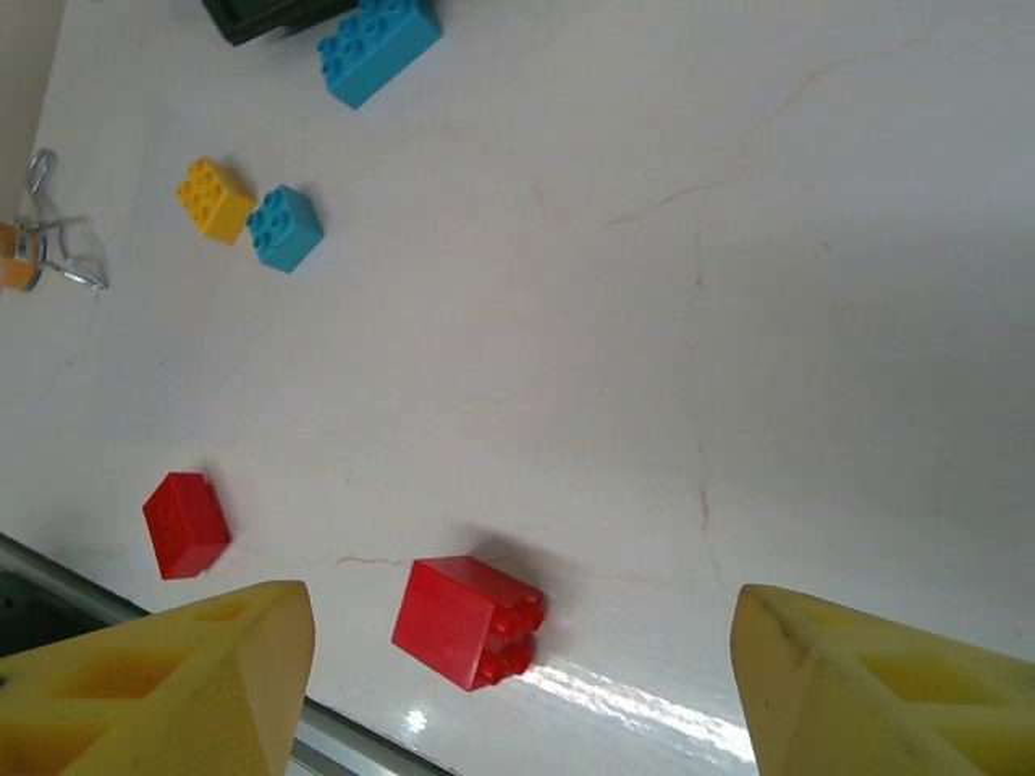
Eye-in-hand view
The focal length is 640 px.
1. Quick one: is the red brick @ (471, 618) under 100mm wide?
Yes.
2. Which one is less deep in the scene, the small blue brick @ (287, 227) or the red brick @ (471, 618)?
red brick
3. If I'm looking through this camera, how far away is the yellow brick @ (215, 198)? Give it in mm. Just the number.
363
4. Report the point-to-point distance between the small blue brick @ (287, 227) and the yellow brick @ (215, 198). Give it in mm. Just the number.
72
